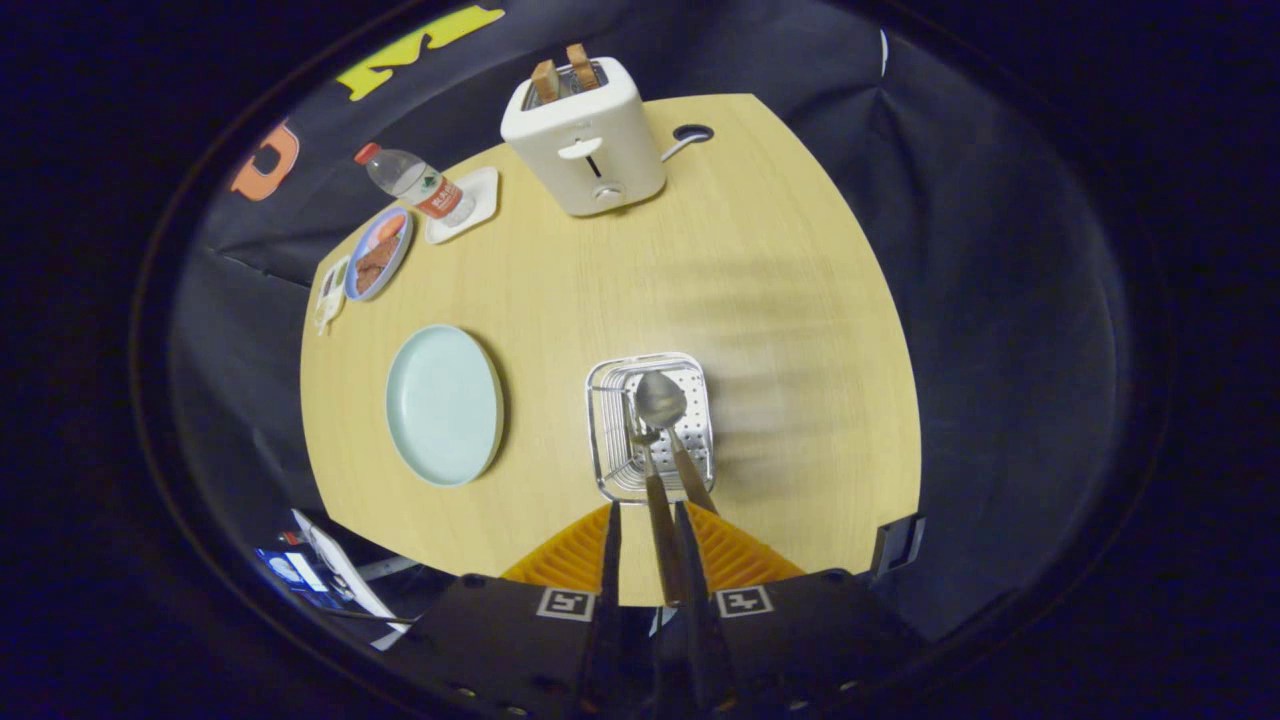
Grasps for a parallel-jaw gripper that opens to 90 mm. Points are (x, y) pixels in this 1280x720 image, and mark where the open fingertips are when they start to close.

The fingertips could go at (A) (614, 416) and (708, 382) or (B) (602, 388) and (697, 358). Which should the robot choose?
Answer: A

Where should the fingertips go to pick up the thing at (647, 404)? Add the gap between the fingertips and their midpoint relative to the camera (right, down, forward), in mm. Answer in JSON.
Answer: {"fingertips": [[656, 437], [668, 362]], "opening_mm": 76, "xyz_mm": [12, 33, 278]}

